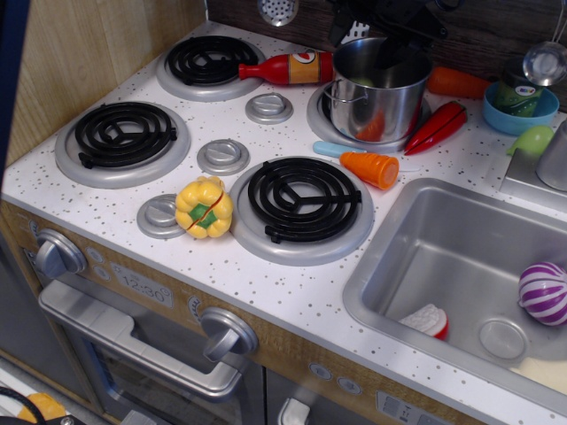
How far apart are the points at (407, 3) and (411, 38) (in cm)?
4.5
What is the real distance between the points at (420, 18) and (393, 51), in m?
0.04
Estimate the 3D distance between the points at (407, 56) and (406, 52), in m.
0.005
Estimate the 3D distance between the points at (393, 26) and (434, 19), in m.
0.03
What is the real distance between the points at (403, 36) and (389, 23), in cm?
2.8
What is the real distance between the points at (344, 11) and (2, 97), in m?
0.35
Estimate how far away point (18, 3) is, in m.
0.13
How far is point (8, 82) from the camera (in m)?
0.14
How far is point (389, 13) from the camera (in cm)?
42.9
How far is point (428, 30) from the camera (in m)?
0.44
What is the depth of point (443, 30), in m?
0.45
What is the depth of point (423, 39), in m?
0.46
